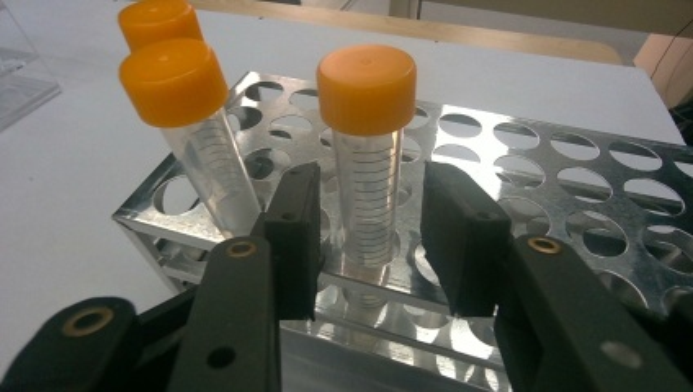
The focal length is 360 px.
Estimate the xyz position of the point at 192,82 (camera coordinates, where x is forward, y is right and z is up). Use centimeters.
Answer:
(7.5, -3.3, 2.4)

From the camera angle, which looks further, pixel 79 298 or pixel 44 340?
pixel 79 298

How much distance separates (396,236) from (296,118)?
8.1 cm

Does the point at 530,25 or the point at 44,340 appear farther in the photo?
the point at 530,25

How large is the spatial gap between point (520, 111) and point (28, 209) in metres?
0.351

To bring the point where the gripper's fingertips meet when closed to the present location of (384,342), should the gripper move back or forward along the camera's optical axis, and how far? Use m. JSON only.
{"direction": "forward", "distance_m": 0.037}

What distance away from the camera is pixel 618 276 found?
0.333 feet

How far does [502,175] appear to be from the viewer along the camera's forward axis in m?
0.134

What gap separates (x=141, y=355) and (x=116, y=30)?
1.449 ft

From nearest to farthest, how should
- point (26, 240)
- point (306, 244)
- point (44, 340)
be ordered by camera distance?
point (44, 340) < point (306, 244) < point (26, 240)

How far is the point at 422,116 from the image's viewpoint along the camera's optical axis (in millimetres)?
166

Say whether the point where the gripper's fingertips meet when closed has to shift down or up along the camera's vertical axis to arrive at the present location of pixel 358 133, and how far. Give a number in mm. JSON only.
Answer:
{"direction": "up", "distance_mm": 19}

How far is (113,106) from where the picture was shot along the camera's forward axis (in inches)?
11.37

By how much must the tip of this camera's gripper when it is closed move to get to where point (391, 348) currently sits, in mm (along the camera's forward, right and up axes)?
(35, 10, -57)

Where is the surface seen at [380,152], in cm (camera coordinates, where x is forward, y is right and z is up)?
(8.0, 0.8, 1.0)

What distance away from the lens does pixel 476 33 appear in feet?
1.414

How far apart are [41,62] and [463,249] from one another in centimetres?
36.3

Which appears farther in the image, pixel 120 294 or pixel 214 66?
pixel 120 294

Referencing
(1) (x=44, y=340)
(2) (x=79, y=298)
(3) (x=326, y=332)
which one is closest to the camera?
(1) (x=44, y=340)

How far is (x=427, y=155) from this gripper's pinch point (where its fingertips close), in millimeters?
43

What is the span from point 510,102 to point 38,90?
0.393 metres

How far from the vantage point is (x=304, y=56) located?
13.66 inches

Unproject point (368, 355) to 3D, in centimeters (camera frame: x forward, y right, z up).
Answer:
(14.8, 0.9, -6.7)

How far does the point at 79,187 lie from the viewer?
0.228m

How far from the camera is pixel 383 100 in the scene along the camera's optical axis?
69mm

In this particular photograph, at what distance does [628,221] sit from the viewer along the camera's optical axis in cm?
11.9

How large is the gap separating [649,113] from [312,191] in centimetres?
33.0
